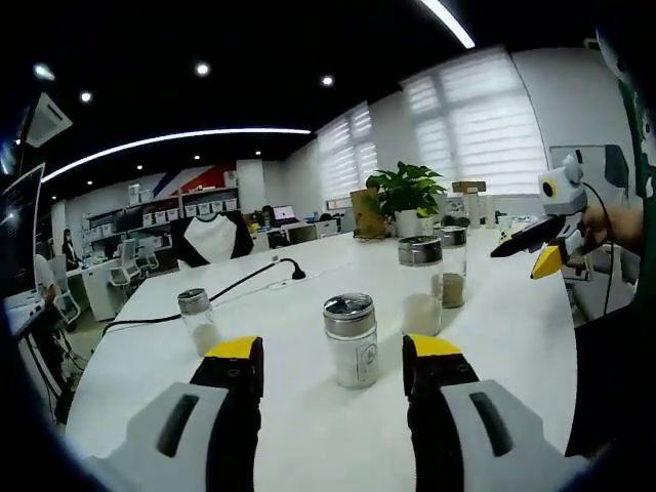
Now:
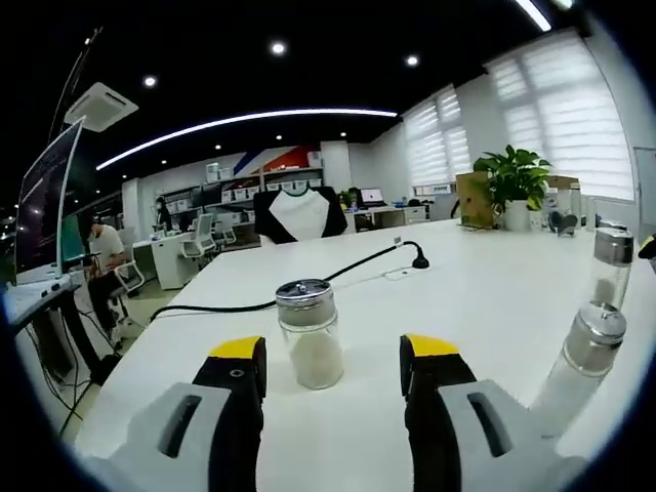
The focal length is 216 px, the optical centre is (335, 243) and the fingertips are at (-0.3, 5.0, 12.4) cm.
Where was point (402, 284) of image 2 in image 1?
[282, 293]
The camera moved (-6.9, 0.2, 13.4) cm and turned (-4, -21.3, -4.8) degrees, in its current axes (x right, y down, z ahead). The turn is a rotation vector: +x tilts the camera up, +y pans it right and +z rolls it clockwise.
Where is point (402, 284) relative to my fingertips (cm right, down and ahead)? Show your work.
Match in image 1: (282, 293)
Lens distortion: too large to triangulate
Depth ≈ 36.0 cm
Right of the camera ≈ 11.8 cm
Down from the camera ≈ 7.2 cm
Offset = (right, down, depth) - fingertips = (11.8, 7.2, 36.0) - (-0.3, 5.0, 12.4) = (12.1, 2.2, 23.6) cm
Between the fingers? no
